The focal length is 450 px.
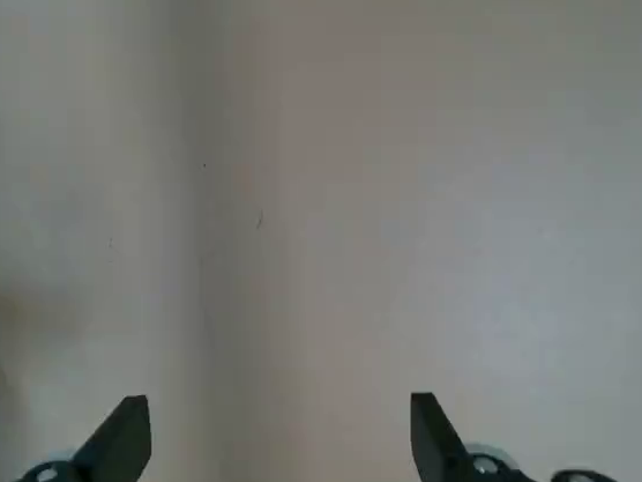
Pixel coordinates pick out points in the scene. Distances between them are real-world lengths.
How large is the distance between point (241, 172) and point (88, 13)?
269 millimetres

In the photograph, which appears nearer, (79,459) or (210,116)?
(79,459)

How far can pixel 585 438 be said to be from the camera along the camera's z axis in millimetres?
607

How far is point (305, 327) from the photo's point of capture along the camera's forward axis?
588 millimetres

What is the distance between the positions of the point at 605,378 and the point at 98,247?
2.255ft

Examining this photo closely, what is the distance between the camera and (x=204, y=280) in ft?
1.90

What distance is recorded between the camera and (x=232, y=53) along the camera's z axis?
0.55 m

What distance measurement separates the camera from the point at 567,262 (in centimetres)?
58.2

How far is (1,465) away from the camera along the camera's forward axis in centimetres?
59.2

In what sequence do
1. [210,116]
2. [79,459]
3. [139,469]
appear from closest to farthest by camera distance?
[79,459] < [139,469] < [210,116]

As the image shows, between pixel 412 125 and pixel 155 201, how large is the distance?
0.34 metres

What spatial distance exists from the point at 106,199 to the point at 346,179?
307 mm

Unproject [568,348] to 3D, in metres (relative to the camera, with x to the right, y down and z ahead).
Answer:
(0.326, 0.142, 0.594)

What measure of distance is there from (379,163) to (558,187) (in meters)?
0.23

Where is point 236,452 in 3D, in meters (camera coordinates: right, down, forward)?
(-0.116, 0.288, 0.603)

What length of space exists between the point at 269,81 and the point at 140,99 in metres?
0.16

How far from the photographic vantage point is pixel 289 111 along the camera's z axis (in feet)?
1.83

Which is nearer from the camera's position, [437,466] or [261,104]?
[437,466]

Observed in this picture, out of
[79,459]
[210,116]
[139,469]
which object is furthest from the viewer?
[210,116]

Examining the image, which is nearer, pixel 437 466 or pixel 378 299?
pixel 437 466

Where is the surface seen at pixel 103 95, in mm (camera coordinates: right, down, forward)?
(-272, -182, 547)

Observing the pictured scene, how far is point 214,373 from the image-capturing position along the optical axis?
1.942 ft

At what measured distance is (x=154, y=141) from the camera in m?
0.56
